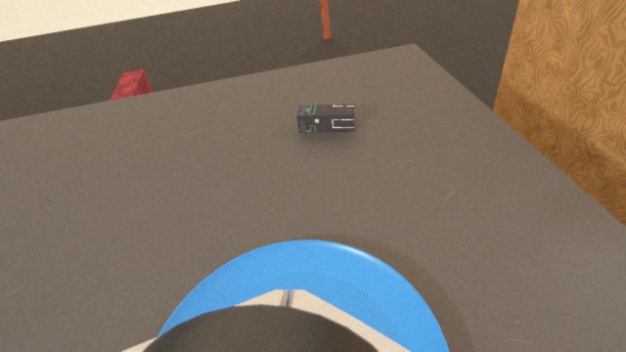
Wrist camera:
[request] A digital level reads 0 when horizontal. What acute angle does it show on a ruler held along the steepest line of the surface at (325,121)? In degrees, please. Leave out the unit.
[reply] 90
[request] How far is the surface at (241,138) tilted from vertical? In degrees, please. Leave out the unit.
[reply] 90
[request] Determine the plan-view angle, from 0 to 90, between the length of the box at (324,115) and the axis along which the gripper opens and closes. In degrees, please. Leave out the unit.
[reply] 7
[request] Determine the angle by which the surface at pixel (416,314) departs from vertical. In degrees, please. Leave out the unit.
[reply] 62
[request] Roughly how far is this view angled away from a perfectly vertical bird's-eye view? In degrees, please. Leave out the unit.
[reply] 50
